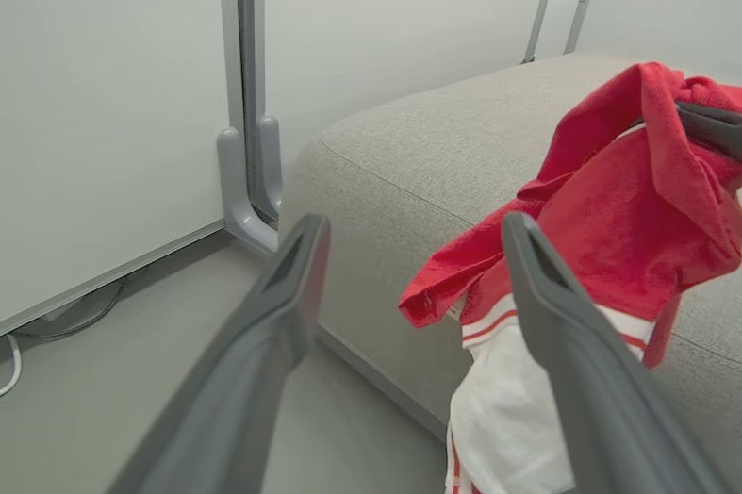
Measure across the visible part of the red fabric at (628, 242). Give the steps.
True size ≈ 8.5 cm
Endpoints: (543, 162), (681, 292)
Size in pixels = √((681 - 543)² + (292 - 162)²) = 190 px
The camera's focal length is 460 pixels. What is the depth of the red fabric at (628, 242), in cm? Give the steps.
Depth = focal length × true size / size in pixels = 460 × 8.5 / 190 = 20.6 cm
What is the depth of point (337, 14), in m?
0.817
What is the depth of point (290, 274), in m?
0.087
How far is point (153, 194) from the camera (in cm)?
66.3
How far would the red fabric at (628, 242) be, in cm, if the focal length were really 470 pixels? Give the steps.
Depth = focal length × true size / size in pixels = 470 × 8.5 / 190 = 21.0 cm
